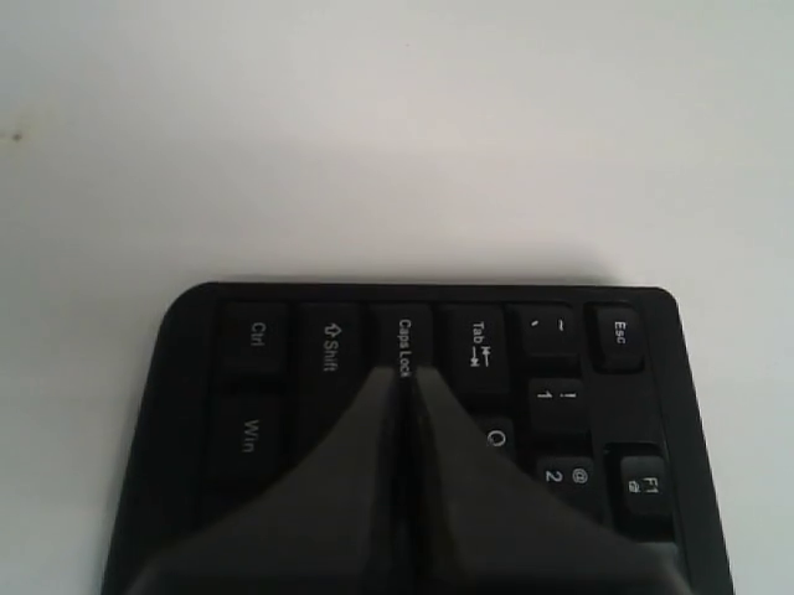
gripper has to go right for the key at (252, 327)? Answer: no
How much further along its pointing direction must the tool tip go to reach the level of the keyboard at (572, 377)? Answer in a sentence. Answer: The fingertips would draw level with the keyboard after a forward move of 0.035 m.
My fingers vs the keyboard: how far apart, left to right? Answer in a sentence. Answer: The left-right offset of the keyboard with respect to the end effector is 0.043 m to the right.
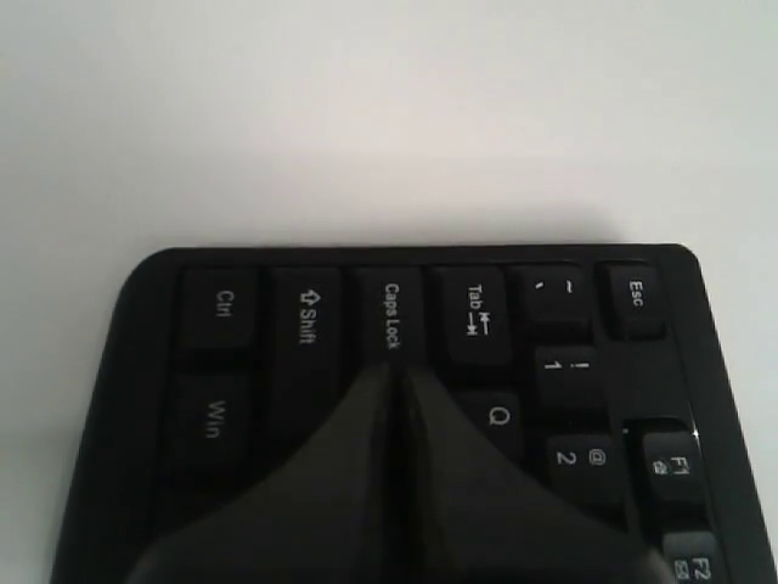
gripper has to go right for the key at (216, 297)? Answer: no
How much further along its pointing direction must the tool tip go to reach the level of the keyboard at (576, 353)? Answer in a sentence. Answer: The fingertips would draw level with the keyboard after a forward move of 0.016 m.
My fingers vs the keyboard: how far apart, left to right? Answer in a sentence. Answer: The left-right offset of the keyboard with respect to the end effector is 0.040 m to the right.
